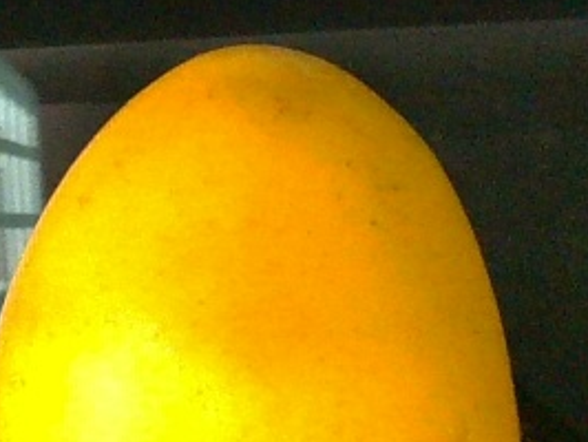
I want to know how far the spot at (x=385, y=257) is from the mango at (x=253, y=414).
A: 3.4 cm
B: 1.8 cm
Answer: B
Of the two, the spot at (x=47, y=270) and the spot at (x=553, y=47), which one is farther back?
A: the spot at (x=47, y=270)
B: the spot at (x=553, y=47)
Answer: B
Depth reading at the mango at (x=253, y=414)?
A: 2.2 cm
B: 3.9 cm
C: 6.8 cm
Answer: C
